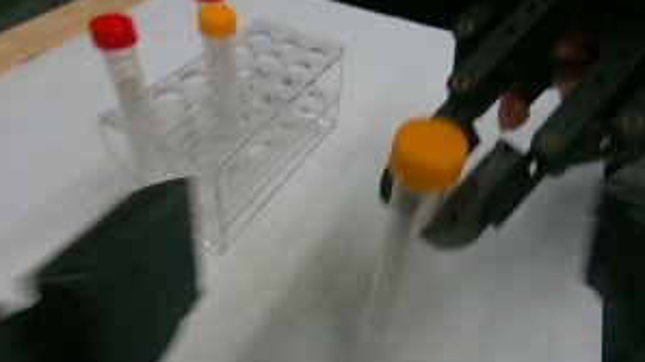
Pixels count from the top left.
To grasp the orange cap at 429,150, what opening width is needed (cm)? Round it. approximately 2 centimeters
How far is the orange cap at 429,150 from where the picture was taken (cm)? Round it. approximately 13 centimeters
